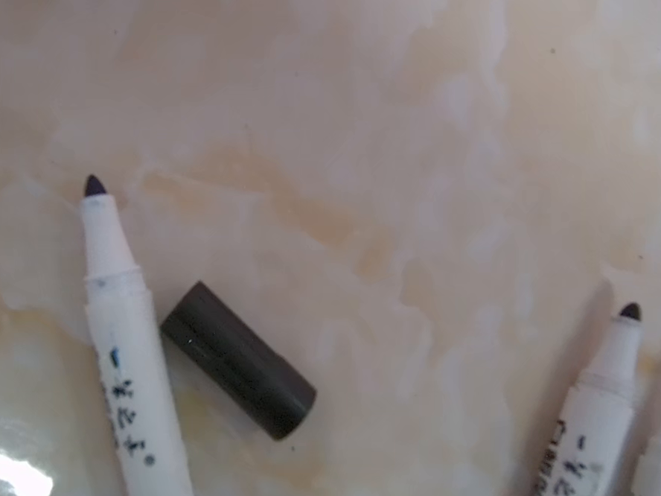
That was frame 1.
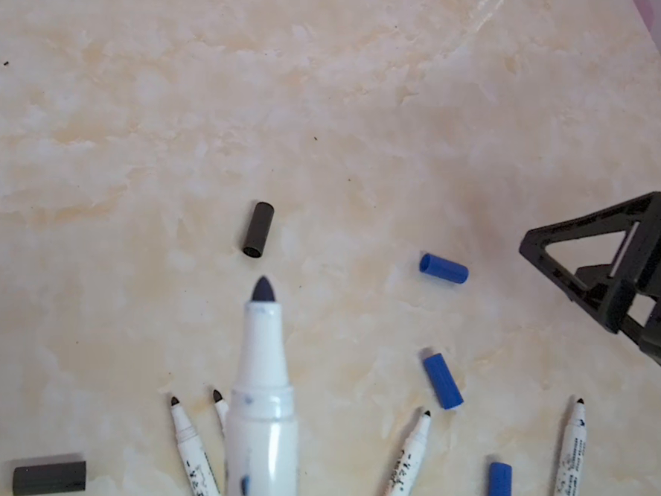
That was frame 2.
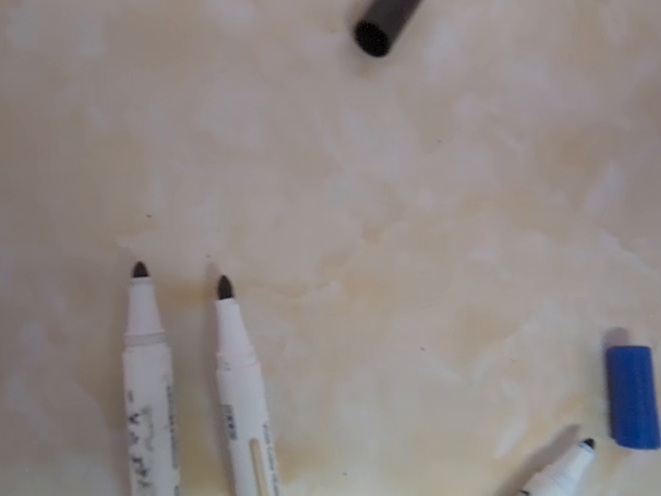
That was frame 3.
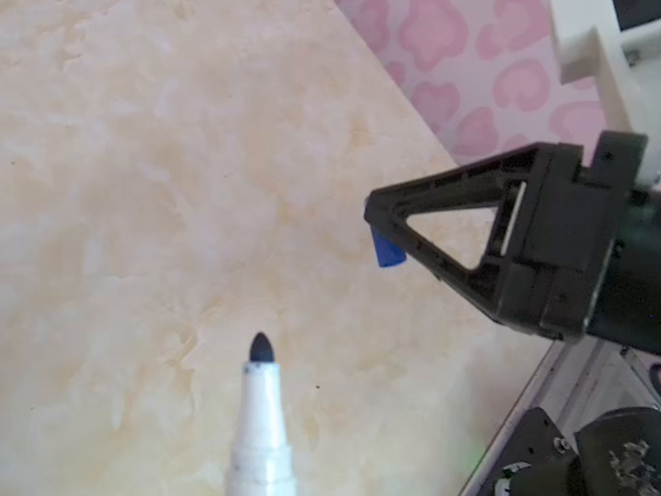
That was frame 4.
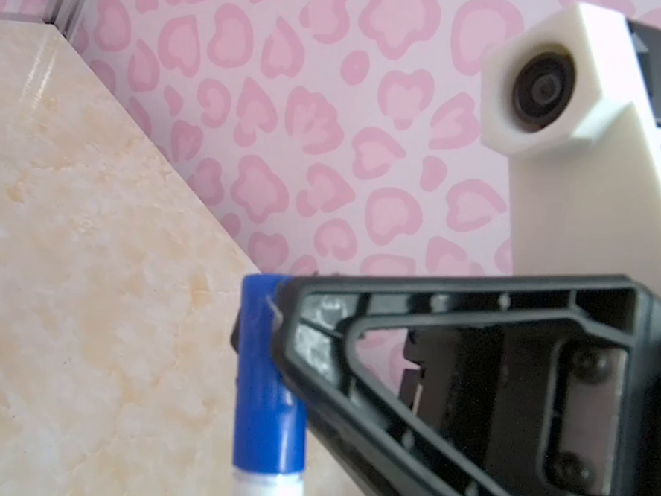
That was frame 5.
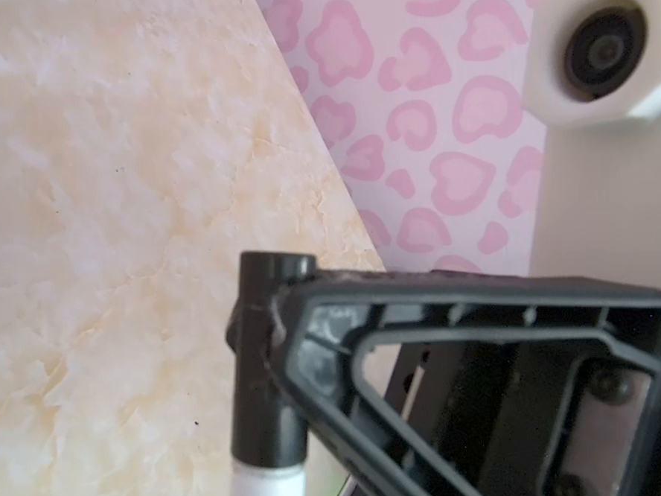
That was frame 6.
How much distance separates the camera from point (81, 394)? 26.5 cm.
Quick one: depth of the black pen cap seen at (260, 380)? 8.1 cm.
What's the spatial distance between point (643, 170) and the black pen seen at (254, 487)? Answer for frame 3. 19.1 cm.
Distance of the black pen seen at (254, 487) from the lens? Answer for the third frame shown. 13.7 cm.
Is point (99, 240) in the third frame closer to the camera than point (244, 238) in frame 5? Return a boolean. True
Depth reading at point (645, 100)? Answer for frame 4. 21.5 cm.
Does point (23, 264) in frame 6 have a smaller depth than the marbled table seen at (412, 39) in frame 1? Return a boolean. False
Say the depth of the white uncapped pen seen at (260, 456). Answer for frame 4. 7.7 cm.
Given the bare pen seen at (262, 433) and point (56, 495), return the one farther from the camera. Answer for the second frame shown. Point (56, 495).
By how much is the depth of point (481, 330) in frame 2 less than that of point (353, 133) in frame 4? 14.8 cm.
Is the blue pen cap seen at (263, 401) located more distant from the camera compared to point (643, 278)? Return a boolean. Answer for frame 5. False
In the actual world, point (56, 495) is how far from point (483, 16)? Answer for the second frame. 53.4 cm.
